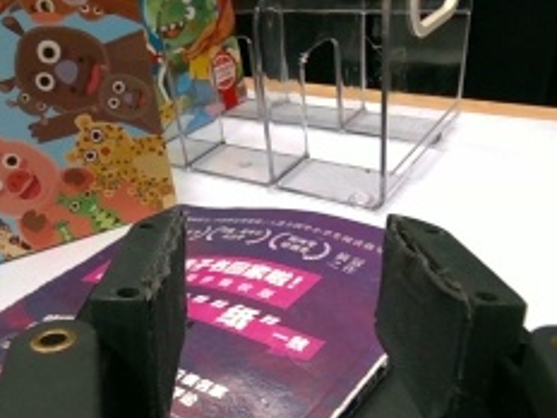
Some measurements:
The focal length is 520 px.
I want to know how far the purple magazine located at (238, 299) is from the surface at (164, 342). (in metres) Roughly 0.116 metres in a straight line.
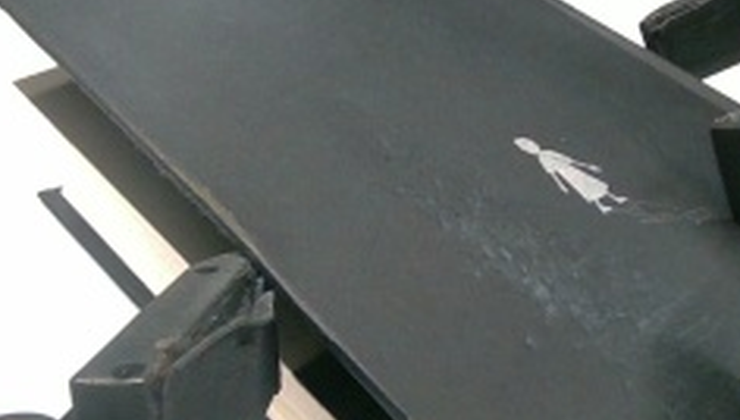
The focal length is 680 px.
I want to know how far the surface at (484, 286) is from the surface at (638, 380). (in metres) Roughly 0.033 metres in a straight line.
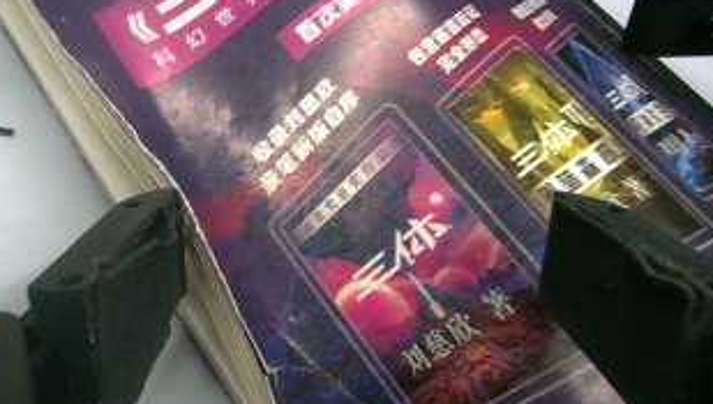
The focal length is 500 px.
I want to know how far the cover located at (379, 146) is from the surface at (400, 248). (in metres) Roughly 0.027 metres in a straight line.
